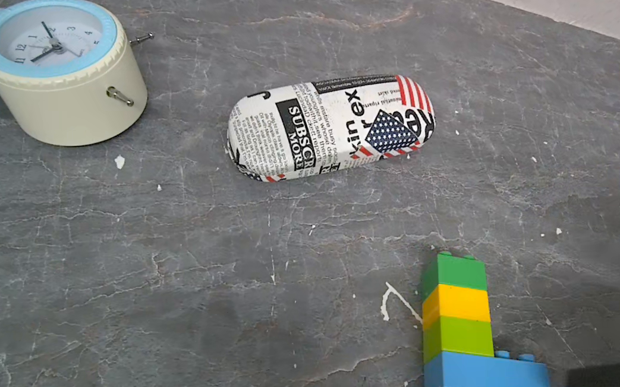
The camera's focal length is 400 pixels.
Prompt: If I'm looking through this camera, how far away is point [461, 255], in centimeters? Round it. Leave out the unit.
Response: 28

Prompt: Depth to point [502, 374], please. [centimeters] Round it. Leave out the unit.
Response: 20

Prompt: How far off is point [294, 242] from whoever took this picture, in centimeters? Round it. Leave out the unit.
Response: 27

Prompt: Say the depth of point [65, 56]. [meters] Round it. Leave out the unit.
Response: 0.28

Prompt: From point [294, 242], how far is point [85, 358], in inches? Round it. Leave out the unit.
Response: 5

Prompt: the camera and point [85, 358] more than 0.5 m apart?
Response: No.

